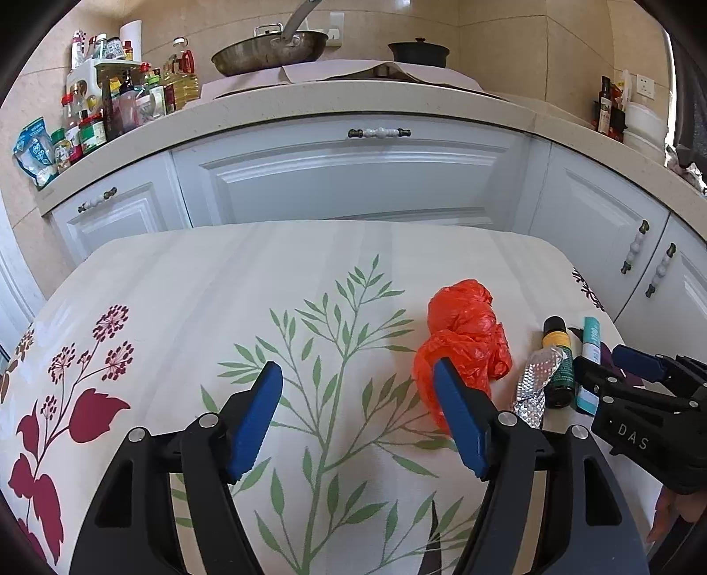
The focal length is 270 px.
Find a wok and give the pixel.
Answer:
(270, 51)

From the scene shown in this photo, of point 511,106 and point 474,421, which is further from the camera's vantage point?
point 511,106

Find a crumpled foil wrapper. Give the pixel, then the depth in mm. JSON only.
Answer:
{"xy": [537, 380], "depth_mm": 134}

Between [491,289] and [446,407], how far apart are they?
15.4cm

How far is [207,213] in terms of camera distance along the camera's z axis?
0.462 metres

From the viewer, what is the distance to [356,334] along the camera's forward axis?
18.5 centimetres

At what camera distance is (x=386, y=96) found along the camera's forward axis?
0.378 meters

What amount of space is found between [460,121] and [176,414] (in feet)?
2.053

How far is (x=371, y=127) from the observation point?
0.425 m

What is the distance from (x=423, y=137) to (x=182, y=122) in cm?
45.2

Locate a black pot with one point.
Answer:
[419, 51]

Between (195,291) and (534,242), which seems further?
(534,242)

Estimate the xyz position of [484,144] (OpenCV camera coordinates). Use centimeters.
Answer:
(28.4, -34.0, 48.7)

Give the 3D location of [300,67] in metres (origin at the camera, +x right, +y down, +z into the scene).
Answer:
(-0.120, -0.483, 0.408)

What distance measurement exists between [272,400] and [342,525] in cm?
7.1

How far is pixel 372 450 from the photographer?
0.124 m

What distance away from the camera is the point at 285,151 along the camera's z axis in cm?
42.6

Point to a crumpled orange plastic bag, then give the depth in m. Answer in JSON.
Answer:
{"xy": [464, 341], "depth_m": 0.130}

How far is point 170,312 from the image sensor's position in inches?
7.94

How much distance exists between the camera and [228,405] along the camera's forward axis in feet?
0.272

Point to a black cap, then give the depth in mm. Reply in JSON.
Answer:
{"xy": [554, 324], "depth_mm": 161}

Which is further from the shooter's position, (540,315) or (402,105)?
(402,105)
